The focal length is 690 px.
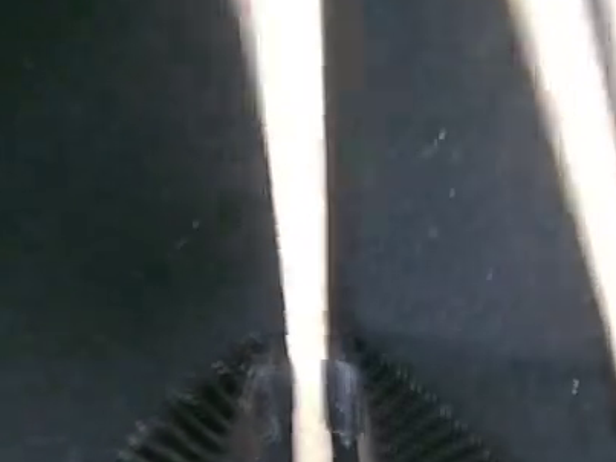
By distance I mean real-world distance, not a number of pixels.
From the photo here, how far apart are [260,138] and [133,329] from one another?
4.3cm

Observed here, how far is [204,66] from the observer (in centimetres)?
10.2

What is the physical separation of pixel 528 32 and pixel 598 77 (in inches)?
0.49

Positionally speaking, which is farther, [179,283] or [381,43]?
[179,283]

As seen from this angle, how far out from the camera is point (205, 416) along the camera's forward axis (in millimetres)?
104

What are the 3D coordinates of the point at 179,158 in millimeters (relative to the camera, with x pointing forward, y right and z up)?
(109, -20, 11)

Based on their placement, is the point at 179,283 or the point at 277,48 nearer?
the point at 277,48

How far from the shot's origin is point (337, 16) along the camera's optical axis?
0.10 m

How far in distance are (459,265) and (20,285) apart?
0.07 metres

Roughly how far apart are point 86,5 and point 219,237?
3.9 cm

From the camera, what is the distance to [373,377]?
11.6cm

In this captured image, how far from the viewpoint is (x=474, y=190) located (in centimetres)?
10.8

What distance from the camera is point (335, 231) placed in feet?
0.37

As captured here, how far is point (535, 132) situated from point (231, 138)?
0.151 feet

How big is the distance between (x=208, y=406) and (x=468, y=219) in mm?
50

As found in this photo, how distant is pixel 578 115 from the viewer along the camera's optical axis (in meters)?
0.10

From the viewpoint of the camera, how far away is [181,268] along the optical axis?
0.12m

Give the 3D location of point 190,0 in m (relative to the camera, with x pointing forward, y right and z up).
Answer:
(0.098, -0.016, 0.031)

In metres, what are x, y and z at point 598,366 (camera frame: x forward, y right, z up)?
(0.121, 0.052, -0.024)

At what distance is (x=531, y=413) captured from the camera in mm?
127
